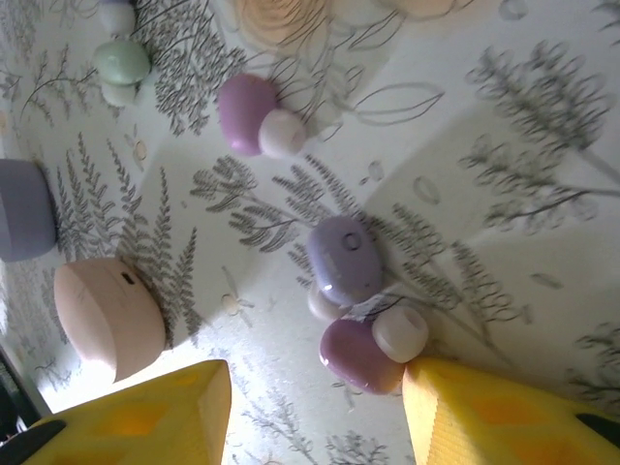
Determine the physical width of the pink case @ (108, 314).
4.1 centimeters
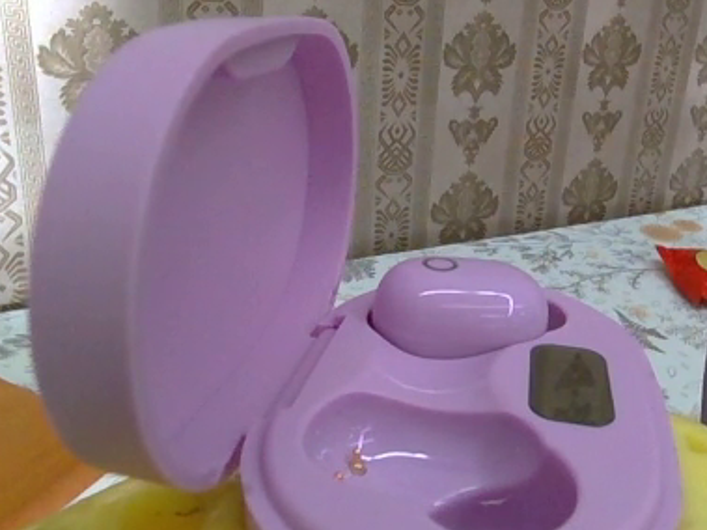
Determine the physical width of the earbud.
1.2 centimeters
